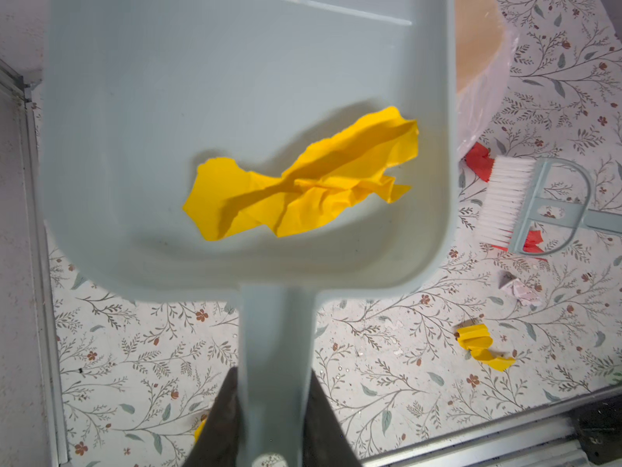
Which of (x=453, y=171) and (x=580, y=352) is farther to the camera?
(x=580, y=352)

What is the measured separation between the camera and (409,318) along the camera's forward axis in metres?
0.46

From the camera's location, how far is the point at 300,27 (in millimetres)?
99

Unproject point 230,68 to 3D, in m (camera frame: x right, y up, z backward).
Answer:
(-0.031, 0.057, -0.094)

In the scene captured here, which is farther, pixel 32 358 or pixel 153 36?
pixel 32 358

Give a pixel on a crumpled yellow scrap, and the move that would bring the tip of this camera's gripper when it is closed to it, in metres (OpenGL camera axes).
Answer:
[303, 182], offset (0.012, 0.069, -0.007)

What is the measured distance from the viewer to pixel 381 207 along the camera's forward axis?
0.11 m

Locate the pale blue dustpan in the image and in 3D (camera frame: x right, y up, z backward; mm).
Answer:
(242, 121), at (-27, 40, -96)

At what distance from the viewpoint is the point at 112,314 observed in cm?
37.8

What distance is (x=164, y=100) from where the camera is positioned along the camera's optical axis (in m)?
0.09

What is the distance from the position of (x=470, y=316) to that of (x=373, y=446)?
0.24 m

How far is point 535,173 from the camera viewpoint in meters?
0.34

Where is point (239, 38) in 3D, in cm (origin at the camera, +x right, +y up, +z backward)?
(-2.7, 6.7, -9.3)

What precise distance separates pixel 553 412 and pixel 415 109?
22.50 inches

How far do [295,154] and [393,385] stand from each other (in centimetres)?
43.9

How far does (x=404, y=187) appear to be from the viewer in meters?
0.11

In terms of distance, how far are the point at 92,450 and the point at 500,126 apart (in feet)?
2.76

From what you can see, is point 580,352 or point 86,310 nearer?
point 86,310

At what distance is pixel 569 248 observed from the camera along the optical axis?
1.693 ft
